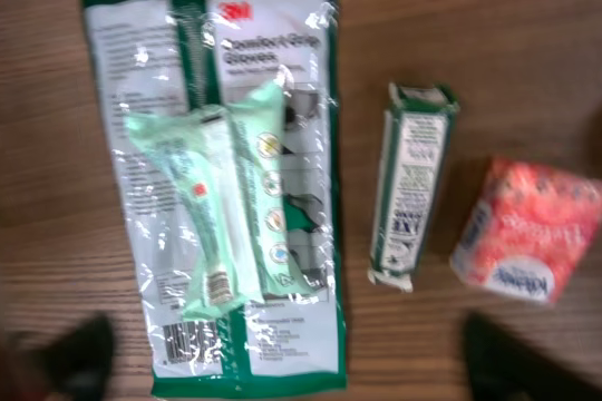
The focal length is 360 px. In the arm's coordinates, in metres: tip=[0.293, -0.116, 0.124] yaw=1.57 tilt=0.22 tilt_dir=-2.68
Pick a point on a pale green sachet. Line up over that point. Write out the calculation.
Pale green sachet: at (184, 143)
Going straight down, the gripper lands at: (310, 204)
Offset right in the image ≈ -0.060 m
Offset up in the image ≈ 0.039 m
Image right, in the arm's axes = (cos(yaw), sin(yaw)) = (cos(1.57), sin(1.57)) = (0.001, 1.000)
Image up, in the arm's axes = (-sin(yaw), cos(yaw)) = (-1.000, 0.001)
Move = offset right × image right + offset up × image up = -0.060 × (0.001, 1.000) + 0.039 × (-1.000, 0.001) = (-0.039, -0.060) m
Target = tip + move = (0.293, -0.116) + (-0.039, -0.060) = (0.254, -0.176) m
Distance to move = √((-0.039)² + (-0.060)²) = 0.072 m
Lined up to begin with (within 0.02 m)? 0.072 ≥ 0.02, so no
